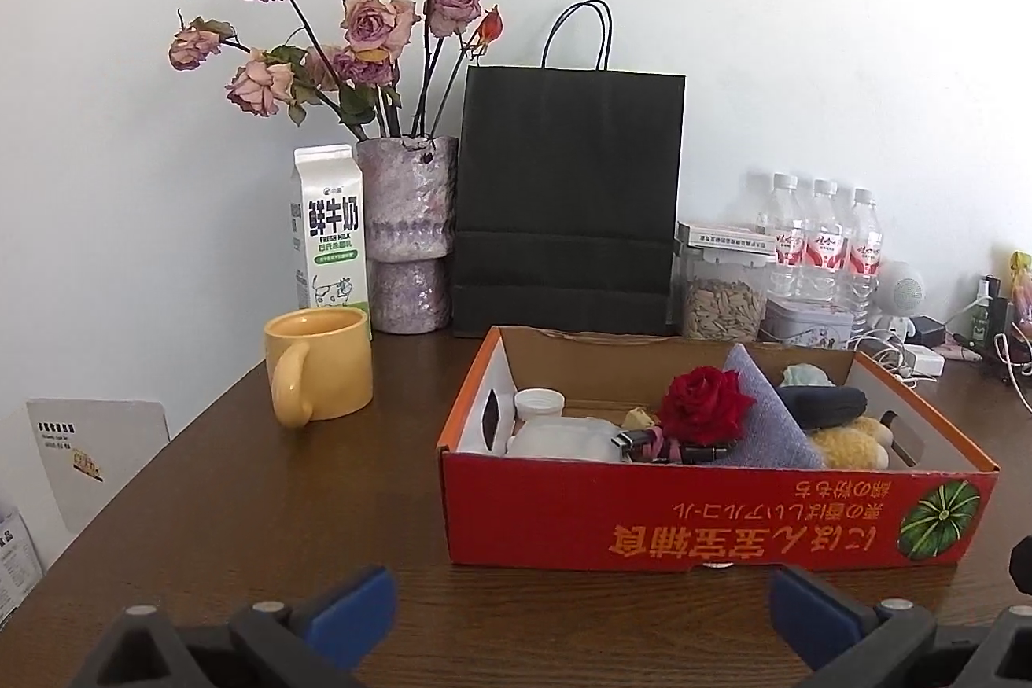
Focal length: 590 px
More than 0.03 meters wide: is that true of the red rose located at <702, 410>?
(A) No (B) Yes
B
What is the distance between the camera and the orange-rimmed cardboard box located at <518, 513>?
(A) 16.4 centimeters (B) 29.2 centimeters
B
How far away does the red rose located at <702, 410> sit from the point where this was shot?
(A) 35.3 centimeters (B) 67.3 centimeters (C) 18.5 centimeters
A
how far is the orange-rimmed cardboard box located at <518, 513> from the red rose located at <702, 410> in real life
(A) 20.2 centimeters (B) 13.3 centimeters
B
